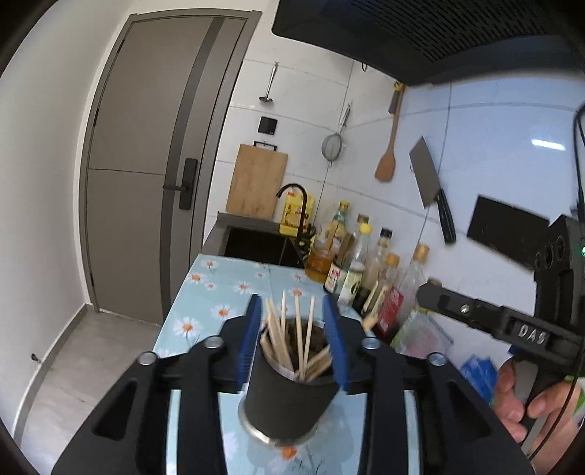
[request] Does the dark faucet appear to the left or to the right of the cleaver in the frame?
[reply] left
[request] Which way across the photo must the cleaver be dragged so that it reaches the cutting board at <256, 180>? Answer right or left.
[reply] left
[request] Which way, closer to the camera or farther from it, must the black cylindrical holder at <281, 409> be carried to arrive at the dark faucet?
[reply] farther
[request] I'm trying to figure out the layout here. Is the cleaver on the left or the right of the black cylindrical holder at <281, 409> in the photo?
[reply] right
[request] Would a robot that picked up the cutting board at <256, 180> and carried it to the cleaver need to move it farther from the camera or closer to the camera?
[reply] closer
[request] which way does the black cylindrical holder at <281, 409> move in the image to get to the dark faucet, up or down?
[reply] up
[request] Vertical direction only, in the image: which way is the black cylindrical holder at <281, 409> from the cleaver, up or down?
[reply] down
